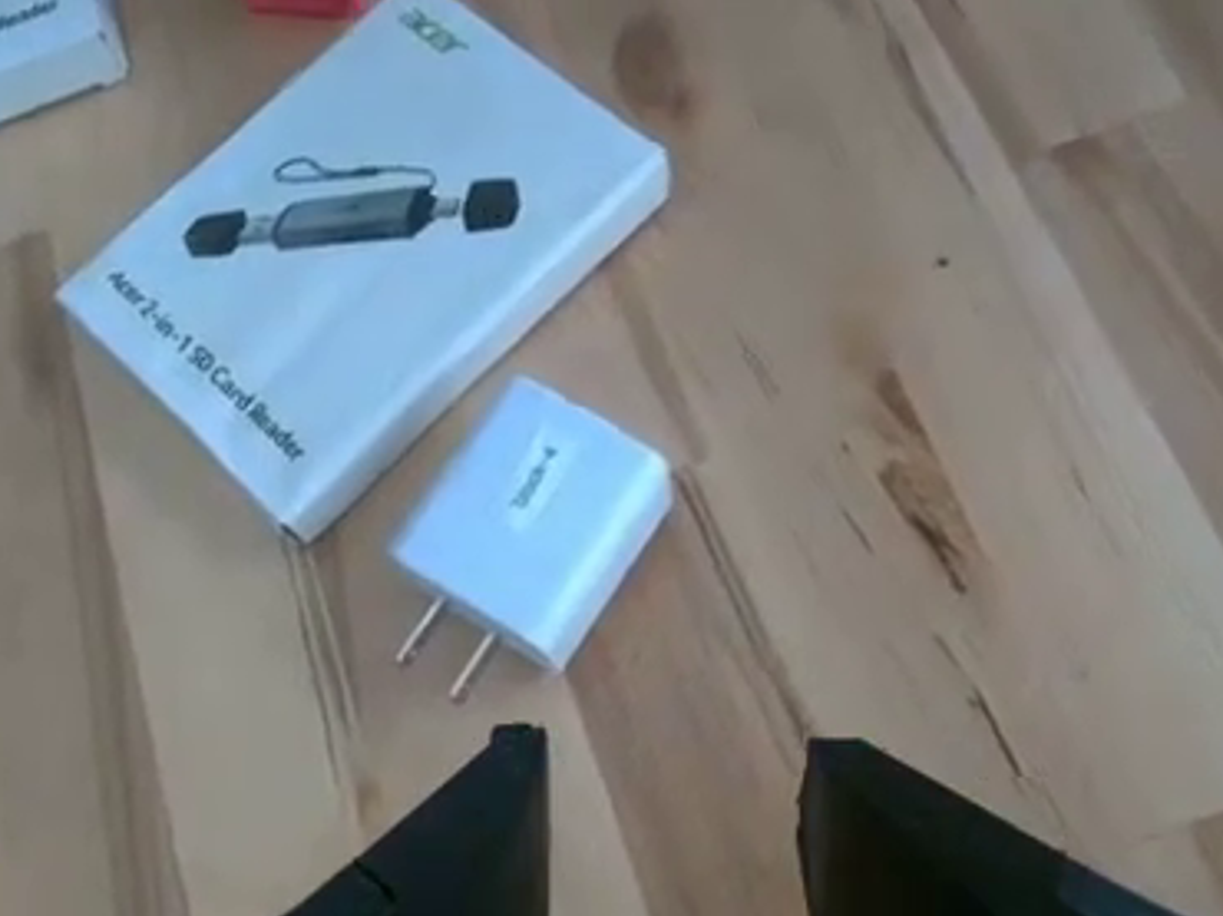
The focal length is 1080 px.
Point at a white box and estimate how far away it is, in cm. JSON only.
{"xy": [335, 276], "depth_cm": 23.6}
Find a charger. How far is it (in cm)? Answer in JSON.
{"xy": [533, 527], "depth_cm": 20.2}
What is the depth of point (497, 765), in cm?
9.5
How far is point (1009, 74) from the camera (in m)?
0.249
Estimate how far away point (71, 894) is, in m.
0.219
